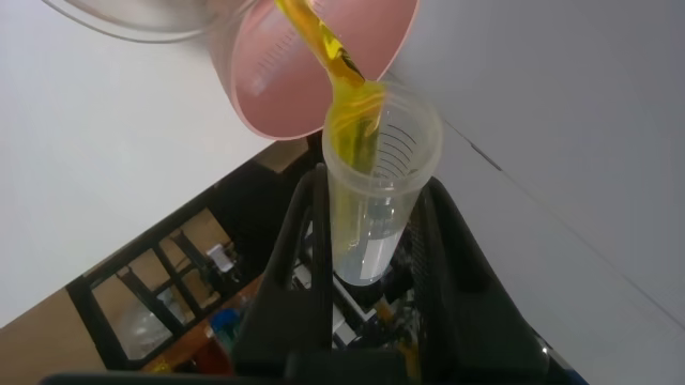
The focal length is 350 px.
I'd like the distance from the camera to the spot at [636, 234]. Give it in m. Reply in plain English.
The distance from the camera to the spot at [636, 234] is 0.298 metres.
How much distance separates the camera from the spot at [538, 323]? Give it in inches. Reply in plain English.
The camera sees the spot at [538, 323] at a depth of 22.0 inches.
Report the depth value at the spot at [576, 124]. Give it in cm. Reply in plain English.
From the lens, the spot at [576, 124] is about 27.8 centimetres away.
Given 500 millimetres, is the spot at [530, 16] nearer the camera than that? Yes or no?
yes
